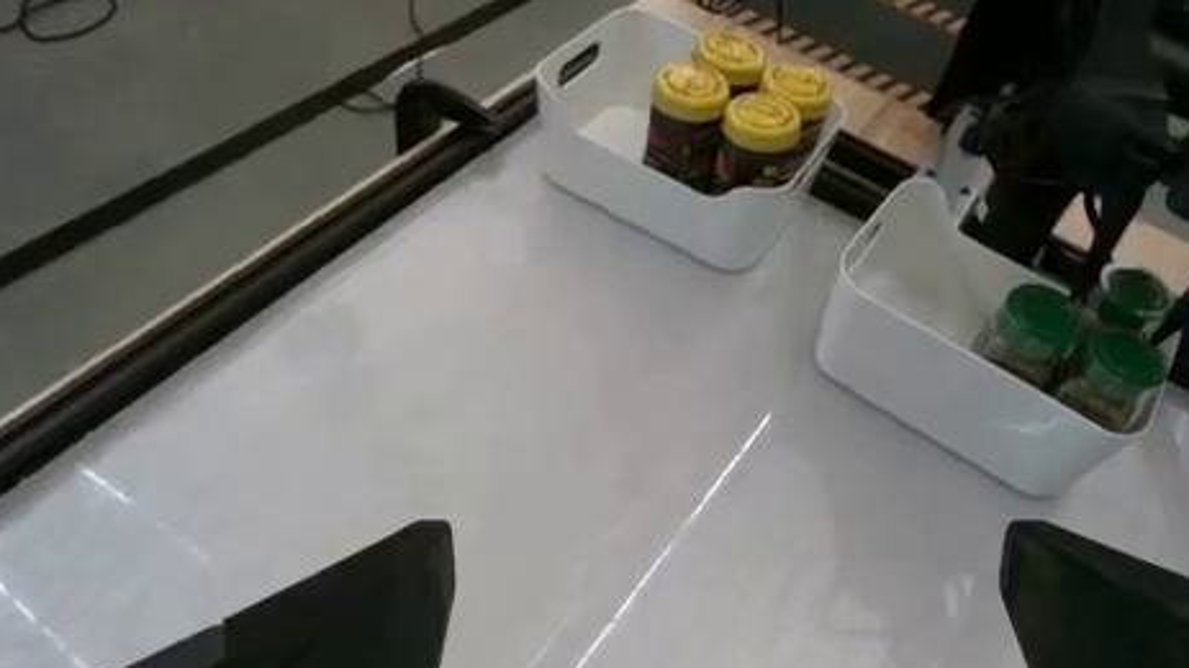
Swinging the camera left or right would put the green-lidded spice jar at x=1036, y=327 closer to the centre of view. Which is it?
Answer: Right.
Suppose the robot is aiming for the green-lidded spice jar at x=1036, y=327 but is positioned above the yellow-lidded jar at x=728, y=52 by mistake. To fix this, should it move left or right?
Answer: Right.
